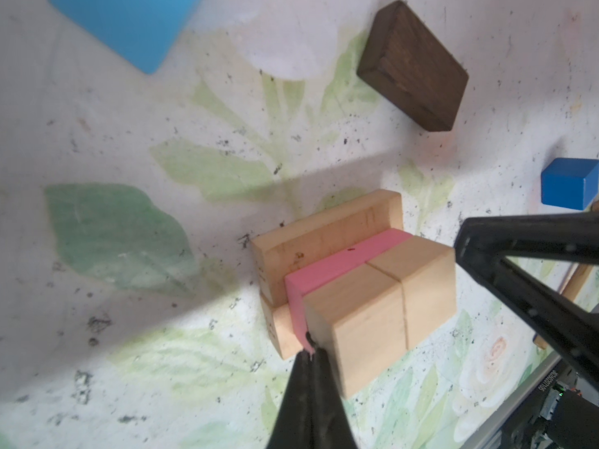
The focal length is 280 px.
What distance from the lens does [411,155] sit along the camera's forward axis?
0.152 metres

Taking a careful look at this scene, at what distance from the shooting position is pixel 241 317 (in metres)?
0.124

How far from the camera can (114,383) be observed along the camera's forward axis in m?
0.106

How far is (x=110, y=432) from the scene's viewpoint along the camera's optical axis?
0.358 feet

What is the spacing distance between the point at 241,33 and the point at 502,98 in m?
0.182

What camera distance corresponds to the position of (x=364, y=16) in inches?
4.69

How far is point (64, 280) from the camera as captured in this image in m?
0.092

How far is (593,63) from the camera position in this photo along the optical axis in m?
0.237

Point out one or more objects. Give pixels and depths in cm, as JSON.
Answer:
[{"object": "pink bar", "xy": [337, 266], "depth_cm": 11.0}, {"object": "blue cube", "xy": [570, 182], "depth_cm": 21.8}, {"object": "tan bar", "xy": [325, 233], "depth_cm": 11.7}]

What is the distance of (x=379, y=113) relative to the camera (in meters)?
0.135

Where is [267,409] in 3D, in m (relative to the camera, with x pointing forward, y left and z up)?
(0.142, 0.016, -0.085)

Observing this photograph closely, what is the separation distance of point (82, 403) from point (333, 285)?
0.312ft

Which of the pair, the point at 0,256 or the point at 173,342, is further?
the point at 173,342

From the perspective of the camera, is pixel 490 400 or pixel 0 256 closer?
pixel 0 256

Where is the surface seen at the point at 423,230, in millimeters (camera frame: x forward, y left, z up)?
(170, -79, -3)

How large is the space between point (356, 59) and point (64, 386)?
16.2 cm

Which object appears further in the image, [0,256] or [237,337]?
[237,337]

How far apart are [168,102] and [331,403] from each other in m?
0.098
